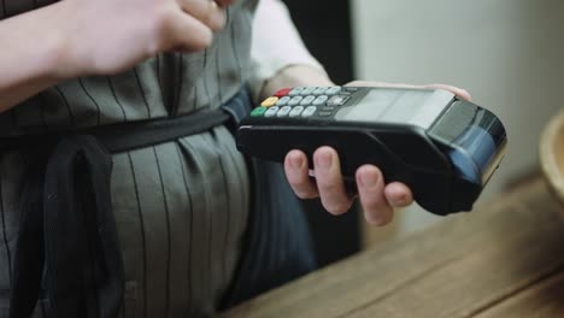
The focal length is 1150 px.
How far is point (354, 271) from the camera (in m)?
0.983
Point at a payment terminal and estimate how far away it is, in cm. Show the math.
Pixel: (386, 137)
Edges: (251, 113), (501, 157)
Size in the image = √((501 - 251)² + (157 - 113)²) = 254 px
True size ≈ 16.5 cm
Depth = focal length × true size / size in the image = 1150 × 16.5 / 254 = 74.7 cm
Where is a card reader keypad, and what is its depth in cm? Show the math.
Pixel: (304, 102)
Edges: (253, 110), (356, 90)
Size in the image = √((356 - 253)² + (110 - 90)²) = 105 px
True size ≈ 7.2 cm
Depth = focal length × true size / size in the image = 1150 × 7.2 / 105 = 78.9 cm
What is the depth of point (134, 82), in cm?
83.0
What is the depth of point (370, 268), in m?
0.987
